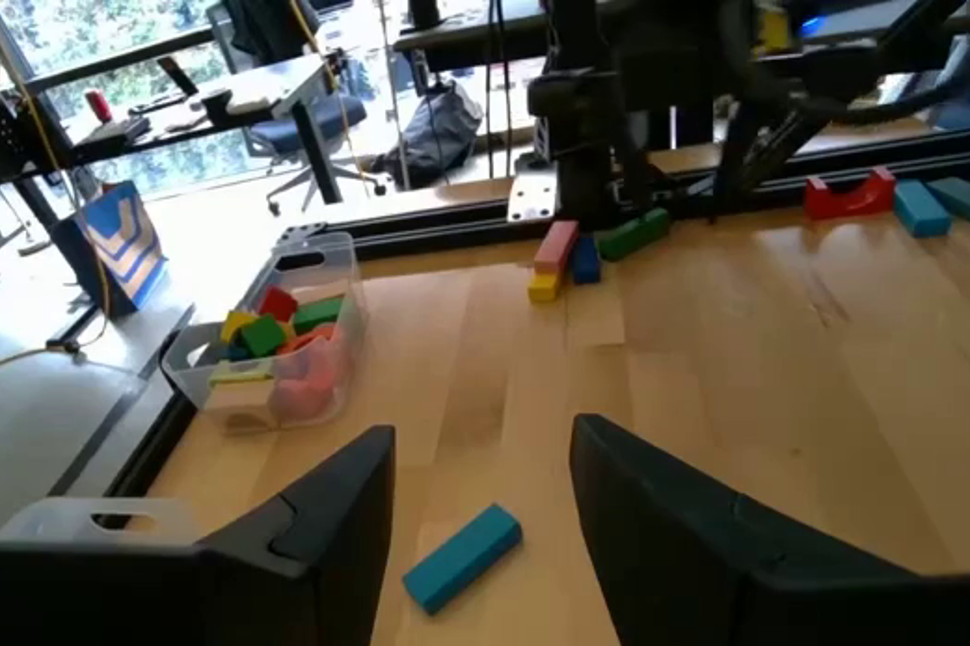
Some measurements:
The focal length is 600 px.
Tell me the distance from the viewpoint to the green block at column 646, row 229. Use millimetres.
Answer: 579 millimetres
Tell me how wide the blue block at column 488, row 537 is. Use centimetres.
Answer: 2.5 centimetres
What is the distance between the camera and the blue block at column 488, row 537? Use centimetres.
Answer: 36.3 centimetres
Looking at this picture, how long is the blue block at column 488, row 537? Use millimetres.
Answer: 76 millimetres
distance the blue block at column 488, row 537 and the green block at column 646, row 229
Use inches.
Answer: 14.2 inches
